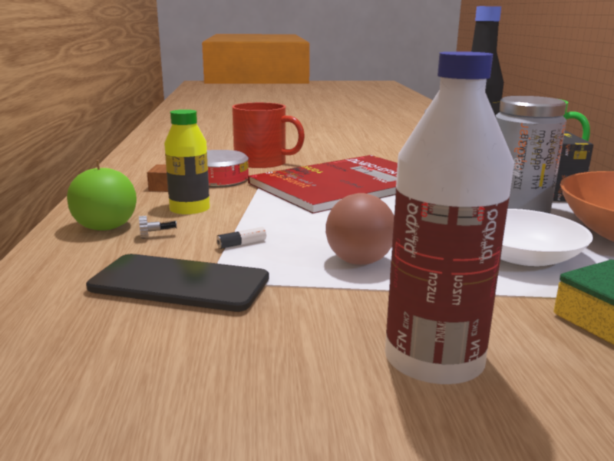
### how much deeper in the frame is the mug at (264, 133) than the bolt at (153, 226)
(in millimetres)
The mug at (264, 133) sits 260 millimeters further back.

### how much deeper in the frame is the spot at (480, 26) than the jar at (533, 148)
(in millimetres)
The spot at (480, 26) sits 105 millimeters further back.

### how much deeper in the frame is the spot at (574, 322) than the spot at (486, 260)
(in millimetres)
The spot at (574, 322) sits 93 millimeters further back.

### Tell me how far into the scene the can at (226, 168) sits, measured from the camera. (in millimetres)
Close to 767 millimeters.

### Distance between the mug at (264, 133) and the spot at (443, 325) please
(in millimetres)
About 561 millimeters.

